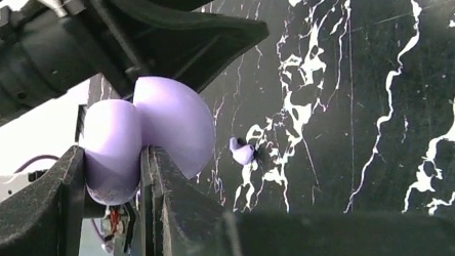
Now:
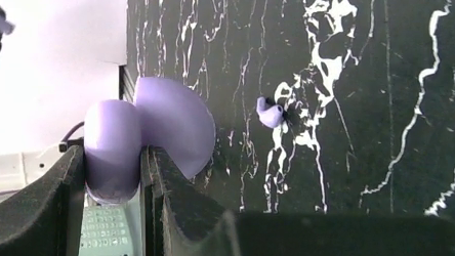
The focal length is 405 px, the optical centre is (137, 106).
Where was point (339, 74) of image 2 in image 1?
[308, 118]
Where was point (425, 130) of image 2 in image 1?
[381, 166]
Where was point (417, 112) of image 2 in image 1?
[375, 151]
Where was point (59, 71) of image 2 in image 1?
hidden
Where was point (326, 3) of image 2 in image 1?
[299, 59]
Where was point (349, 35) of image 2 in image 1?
[319, 86]
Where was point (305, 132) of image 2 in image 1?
[274, 169]
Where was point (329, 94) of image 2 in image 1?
[298, 136]
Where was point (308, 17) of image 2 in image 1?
[283, 70]
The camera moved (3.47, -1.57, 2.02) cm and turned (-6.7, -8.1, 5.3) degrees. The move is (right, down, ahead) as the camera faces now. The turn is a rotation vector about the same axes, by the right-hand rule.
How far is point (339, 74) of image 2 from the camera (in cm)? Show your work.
Match in image 1: (308, 118)
Lens distortion: small
Without the rotation = (308, 118) rotated by (6.7, 8.1, -5.3) degrees = (380, 50)
Shift in x = 380 - 339 = 41 px
Pixels from centre = 380 - 137 = 243 px
Depth = (focal length * move right - pixels from centre * move ahead) / shift = (405 * 3.47 - 243 * 2.02) / 41 = (1405.35 - 490.86) / 41 = 914.49 / 41 = 22.3 cm
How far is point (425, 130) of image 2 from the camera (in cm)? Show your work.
Match in image 1: (381, 166)
Lens distortion: too large to triangulate
Depth by eye ~ 17.2 cm
